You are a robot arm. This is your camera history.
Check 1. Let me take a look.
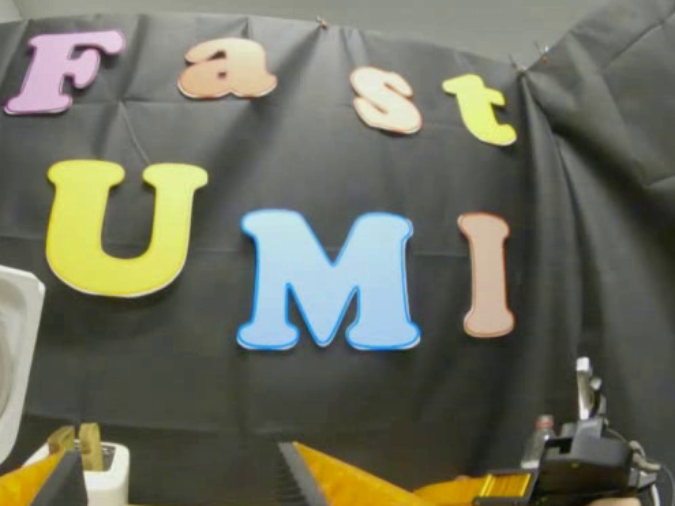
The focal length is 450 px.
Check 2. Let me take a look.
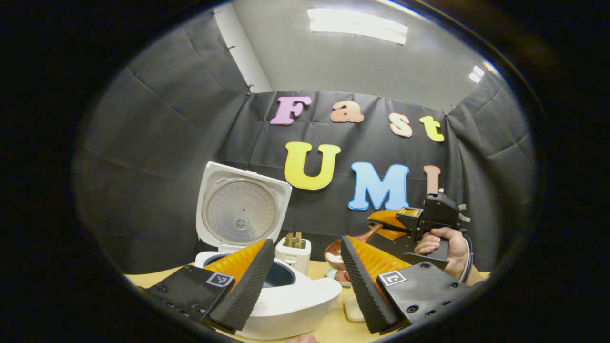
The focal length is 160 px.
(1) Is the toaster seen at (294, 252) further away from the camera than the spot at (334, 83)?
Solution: Nope
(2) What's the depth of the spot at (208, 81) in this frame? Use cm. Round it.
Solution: Roughly 66 centimeters
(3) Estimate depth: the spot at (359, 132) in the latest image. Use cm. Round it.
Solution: Roughly 94 centimeters
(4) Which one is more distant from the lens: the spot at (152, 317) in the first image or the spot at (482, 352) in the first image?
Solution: The spot at (482, 352) in the first image
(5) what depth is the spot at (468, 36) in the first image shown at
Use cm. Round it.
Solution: Roughly 234 centimeters
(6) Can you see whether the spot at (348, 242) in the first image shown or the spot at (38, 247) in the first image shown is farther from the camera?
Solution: The spot at (348, 242) in the first image shown
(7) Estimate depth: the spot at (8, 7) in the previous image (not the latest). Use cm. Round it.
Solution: Roughly 161 centimeters
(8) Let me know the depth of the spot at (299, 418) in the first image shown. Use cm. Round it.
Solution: Roughly 80 centimeters
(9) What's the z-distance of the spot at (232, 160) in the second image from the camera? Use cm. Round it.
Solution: Roughly 95 centimeters
